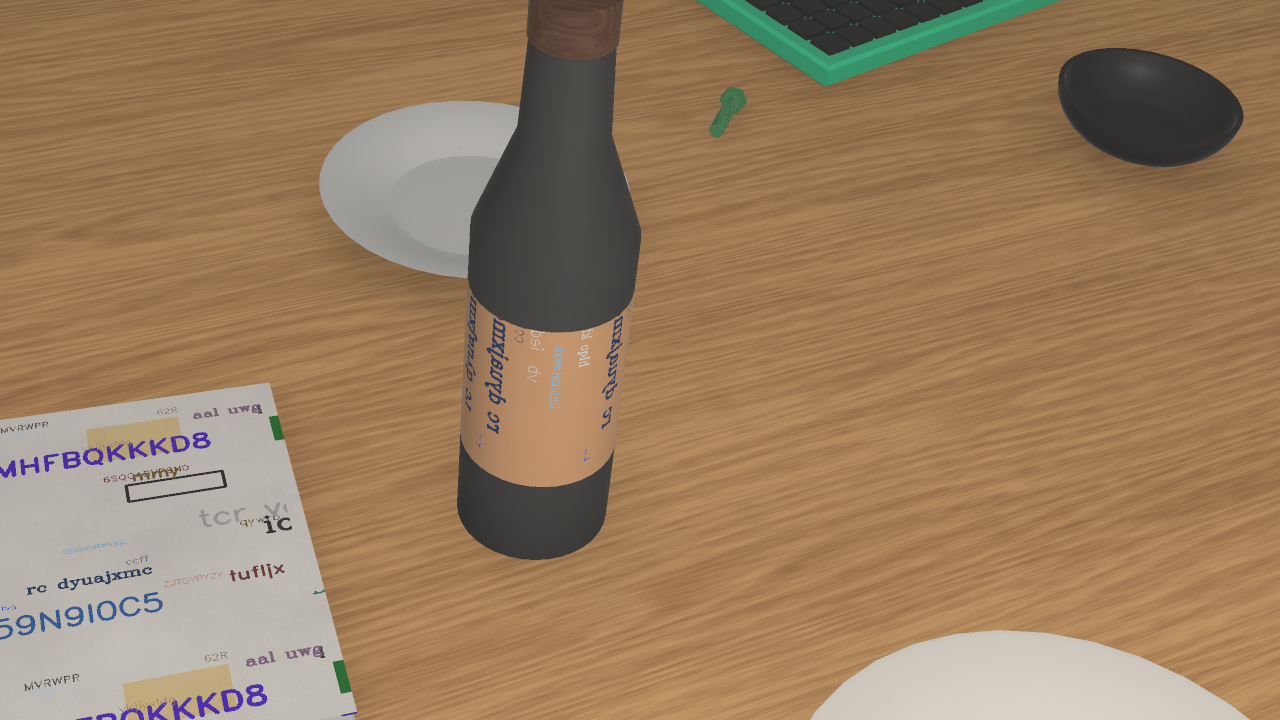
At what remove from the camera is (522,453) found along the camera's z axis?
624 millimetres

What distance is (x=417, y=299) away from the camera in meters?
0.775

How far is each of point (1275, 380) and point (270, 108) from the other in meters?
0.516

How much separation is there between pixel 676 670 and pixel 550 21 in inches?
9.61

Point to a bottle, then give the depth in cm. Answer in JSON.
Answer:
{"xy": [549, 299], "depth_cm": 57.7}

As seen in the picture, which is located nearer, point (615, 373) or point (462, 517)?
point (615, 373)

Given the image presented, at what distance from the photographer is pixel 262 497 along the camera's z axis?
0.658 meters

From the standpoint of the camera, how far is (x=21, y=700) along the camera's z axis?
0.575m

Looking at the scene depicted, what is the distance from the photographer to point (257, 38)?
0.934 meters

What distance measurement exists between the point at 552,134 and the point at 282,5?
0.465 metres

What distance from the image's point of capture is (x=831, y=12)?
98.9cm

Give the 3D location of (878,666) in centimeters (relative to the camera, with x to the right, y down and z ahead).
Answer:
(8.6, 11.1, 61.5)

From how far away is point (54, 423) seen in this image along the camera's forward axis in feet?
2.222

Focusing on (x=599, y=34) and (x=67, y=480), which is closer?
(x=599, y=34)

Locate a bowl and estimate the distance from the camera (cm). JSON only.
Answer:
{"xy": [1147, 106], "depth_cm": 96.6}

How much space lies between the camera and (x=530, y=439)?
0.619m

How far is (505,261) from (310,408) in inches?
6.92

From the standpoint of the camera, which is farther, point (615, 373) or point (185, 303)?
point (185, 303)

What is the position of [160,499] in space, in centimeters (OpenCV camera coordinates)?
(-18.4, 5.3, 65.2)
